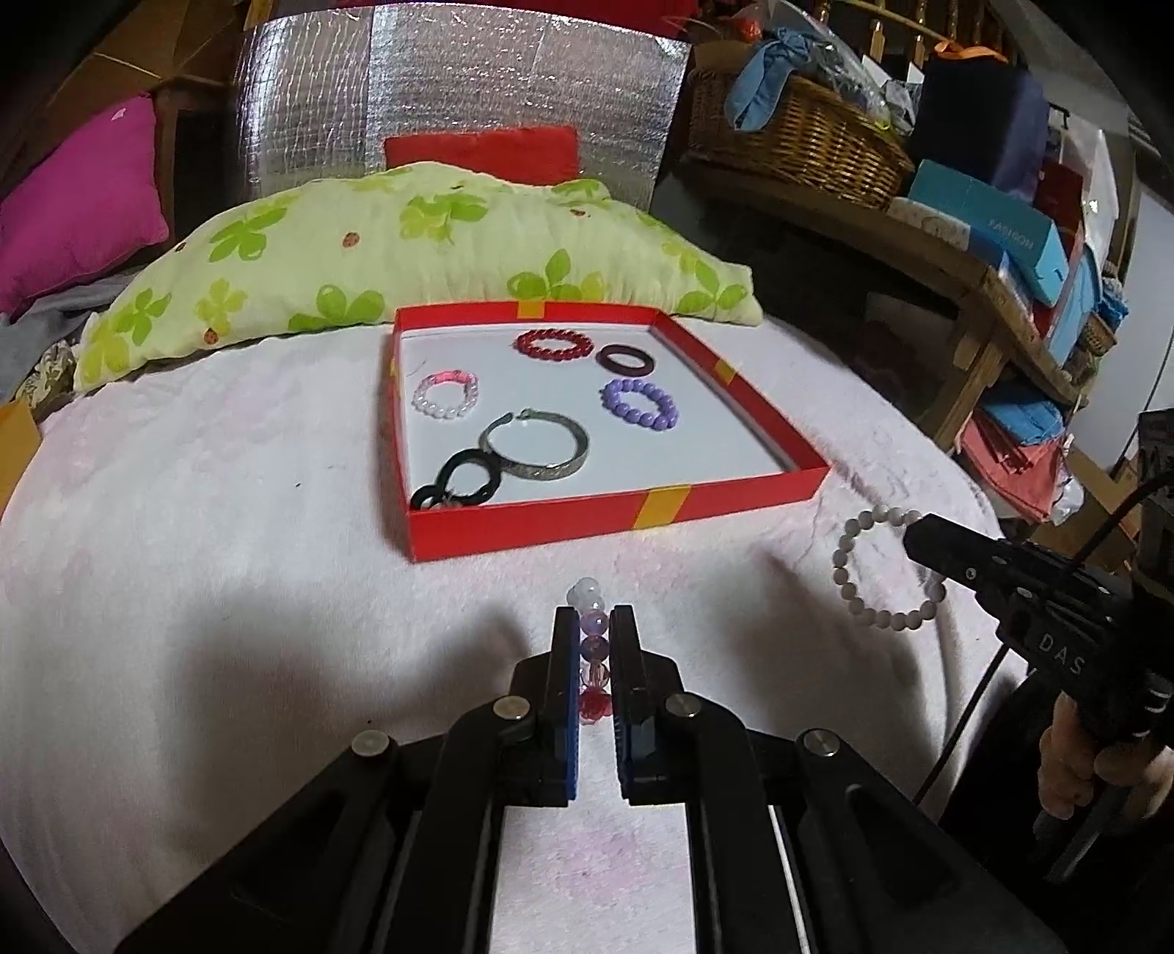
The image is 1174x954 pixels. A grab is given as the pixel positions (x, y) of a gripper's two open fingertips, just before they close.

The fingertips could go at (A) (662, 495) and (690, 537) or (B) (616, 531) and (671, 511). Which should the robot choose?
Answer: A

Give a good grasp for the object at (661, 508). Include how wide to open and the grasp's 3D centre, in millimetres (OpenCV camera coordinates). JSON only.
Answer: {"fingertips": [[356, 423], [435, 410]], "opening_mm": 52, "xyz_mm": [-120, -55, 262]}

